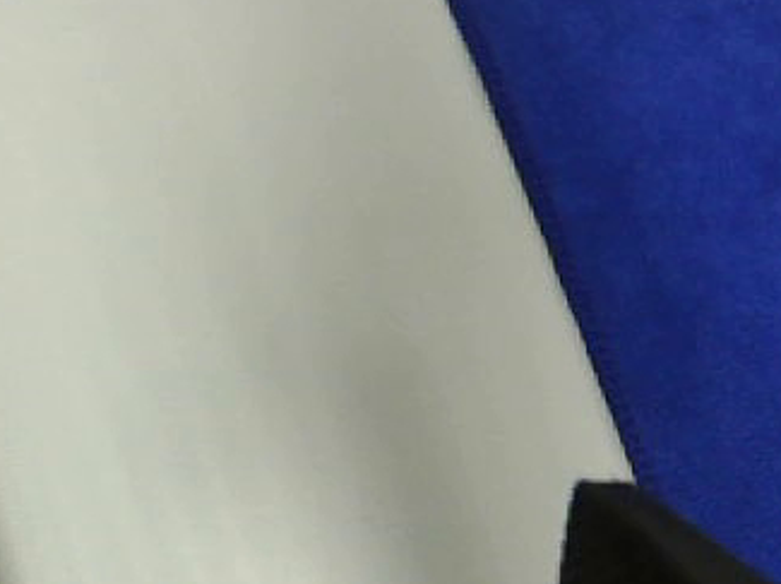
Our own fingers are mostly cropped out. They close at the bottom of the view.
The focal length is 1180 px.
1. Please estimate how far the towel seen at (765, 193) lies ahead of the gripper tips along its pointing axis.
roughly 221 mm
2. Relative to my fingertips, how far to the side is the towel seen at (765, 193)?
right 155 mm
